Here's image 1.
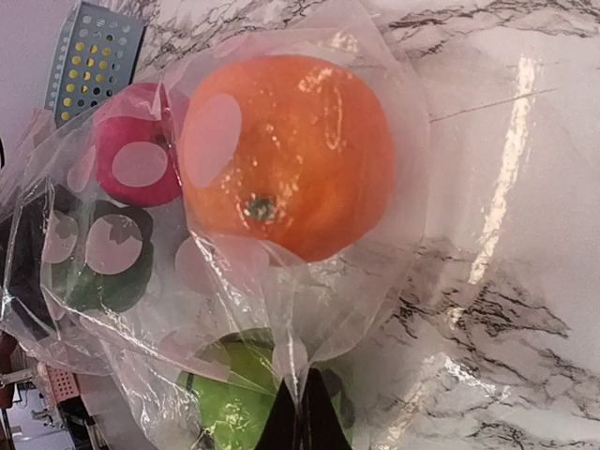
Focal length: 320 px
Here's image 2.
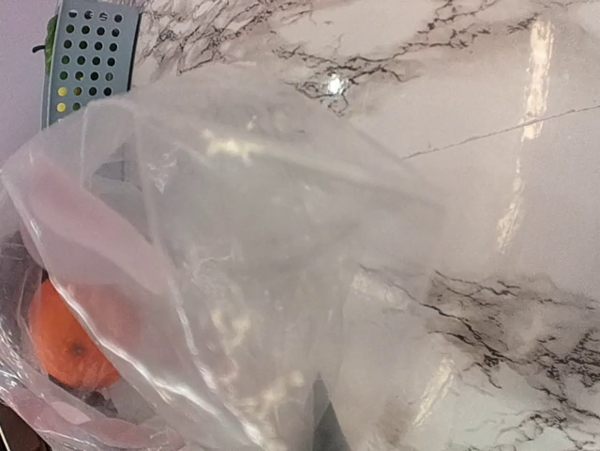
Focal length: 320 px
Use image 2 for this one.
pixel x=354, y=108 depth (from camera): 11.5 cm
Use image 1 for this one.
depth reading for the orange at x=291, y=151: 8.2 cm
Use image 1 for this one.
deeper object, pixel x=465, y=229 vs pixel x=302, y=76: Pixel x=465, y=229
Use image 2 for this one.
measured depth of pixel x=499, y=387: 8.6 cm
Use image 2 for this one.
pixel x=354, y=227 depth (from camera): 12.3 cm
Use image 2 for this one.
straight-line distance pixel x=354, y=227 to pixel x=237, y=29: 12.5 cm
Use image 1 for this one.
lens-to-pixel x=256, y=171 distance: 8.4 cm
